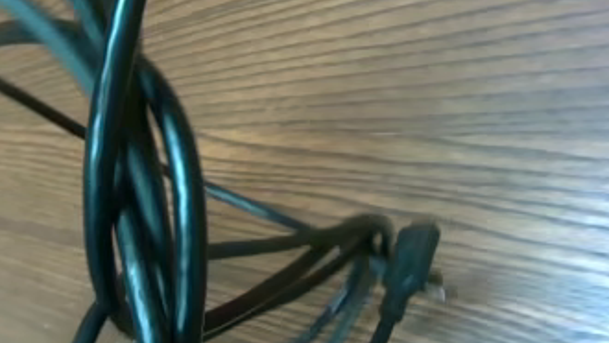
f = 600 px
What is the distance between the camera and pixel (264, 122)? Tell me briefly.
In this image, the depth of pixel (264, 122) is roughly 328 mm.
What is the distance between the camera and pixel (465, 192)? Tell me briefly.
In this image, the depth of pixel (465, 192) is roughly 272 mm.
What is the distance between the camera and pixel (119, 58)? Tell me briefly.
In this image, the depth of pixel (119, 58) is roughly 85 mm.
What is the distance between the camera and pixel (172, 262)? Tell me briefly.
In this image, the depth of pixel (172, 262) is roughly 90 mm.
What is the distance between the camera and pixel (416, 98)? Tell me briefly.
In this image, the depth of pixel (416, 98) is roughly 294 mm.
